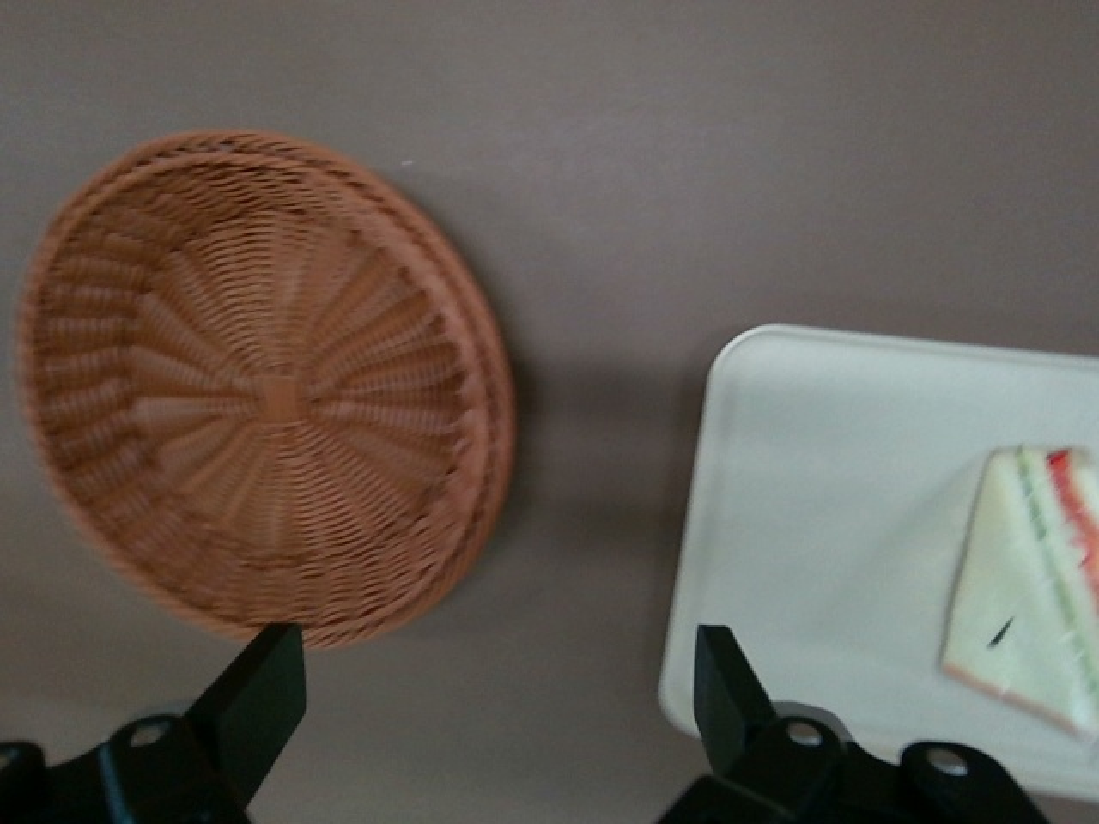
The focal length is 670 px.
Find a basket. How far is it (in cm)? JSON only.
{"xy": [258, 385], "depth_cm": 40.7}
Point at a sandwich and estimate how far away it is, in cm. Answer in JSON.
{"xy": [1031, 575], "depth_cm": 38.9}
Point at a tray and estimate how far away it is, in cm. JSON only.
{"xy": [809, 514], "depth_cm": 39.7}
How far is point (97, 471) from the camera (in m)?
0.410
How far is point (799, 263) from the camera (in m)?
0.367
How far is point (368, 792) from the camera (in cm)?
48.6
